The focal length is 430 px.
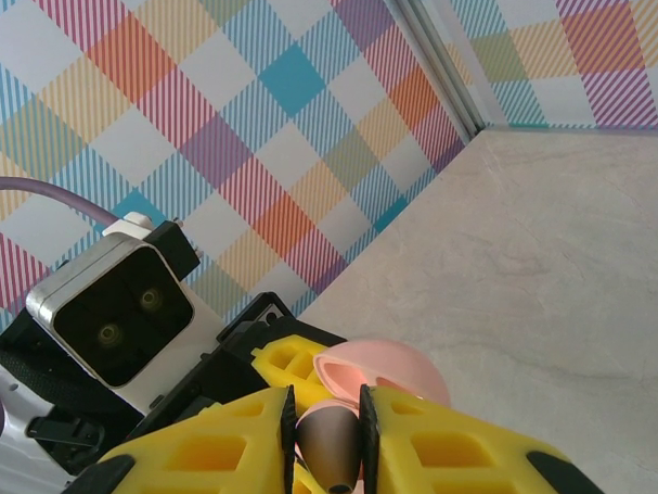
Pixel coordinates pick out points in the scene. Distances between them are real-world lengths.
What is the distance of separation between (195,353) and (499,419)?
0.350 meters

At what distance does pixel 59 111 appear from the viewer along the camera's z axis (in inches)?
22.94

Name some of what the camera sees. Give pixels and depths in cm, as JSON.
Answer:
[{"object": "earbud", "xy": [327, 443], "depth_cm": 8.4}]

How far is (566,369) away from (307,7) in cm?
63.6

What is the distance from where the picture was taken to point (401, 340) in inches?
22.57

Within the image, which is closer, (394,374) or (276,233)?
(394,374)

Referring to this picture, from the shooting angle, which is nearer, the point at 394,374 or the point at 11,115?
the point at 394,374

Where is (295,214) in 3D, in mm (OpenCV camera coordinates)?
(-61, -59, 773)

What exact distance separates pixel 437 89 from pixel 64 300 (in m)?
0.826

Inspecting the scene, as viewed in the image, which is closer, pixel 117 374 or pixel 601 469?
pixel 117 374

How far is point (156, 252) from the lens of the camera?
0.489 feet

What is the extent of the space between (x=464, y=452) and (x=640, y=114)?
0.690 metres

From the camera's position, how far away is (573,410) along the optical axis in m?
0.388

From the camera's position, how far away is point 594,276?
18.45 inches

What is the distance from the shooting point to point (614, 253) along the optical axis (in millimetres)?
473

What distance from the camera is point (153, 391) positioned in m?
0.174

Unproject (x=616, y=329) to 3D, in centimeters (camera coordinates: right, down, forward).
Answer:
(27.9, 8.0, 41.6)

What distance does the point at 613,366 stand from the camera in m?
0.394
